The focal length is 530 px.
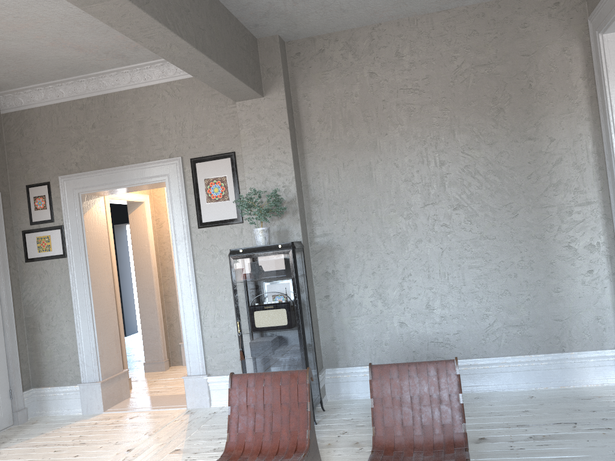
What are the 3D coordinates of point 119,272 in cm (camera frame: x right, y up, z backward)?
(-417, -82, -1050)

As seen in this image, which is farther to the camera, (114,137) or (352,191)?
(114,137)

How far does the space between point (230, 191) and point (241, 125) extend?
2.11 ft

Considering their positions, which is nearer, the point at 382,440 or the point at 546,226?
the point at 382,440

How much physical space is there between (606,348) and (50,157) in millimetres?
5492

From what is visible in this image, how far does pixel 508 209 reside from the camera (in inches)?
177

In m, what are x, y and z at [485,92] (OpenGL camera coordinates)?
(1.32, 1.18, -4.54)

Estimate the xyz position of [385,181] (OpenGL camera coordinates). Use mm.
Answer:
(486, 434, -4717)

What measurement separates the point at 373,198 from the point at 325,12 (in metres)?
1.60

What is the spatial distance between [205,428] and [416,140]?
3043 millimetres

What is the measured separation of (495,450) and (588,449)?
54cm

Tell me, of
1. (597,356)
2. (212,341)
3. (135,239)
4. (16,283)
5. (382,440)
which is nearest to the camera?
(382,440)

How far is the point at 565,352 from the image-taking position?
4.41 meters

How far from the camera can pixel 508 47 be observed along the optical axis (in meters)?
4.49

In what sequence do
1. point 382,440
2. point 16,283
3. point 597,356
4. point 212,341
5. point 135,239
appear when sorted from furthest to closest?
point 135,239, point 16,283, point 212,341, point 597,356, point 382,440

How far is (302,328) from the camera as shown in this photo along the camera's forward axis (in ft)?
13.9

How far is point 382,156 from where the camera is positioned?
4.72 meters

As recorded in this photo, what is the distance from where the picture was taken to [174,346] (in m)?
7.12

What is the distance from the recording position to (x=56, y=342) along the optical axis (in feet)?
17.8

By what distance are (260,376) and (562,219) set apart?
282 cm

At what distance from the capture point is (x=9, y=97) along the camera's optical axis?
542 cm

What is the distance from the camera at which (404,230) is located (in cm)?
469

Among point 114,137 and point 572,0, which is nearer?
point 572,0
